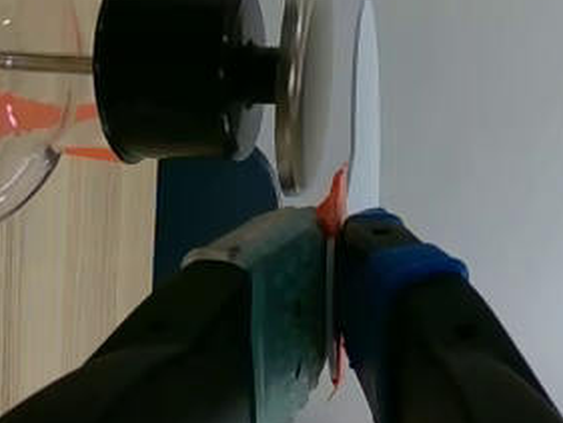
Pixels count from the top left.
the surface at [509, 7] observed depth: 43 inches
the surface at [473, 327] observed depth: 4 inches
the surface at [279, 65] observed depth: 6 inches
the surface at [431, 69] observed depth: 47 inches
the surface at [3, 283] observed depth: 14 inches
the surface at [395, 409] observed depth: 4 inches
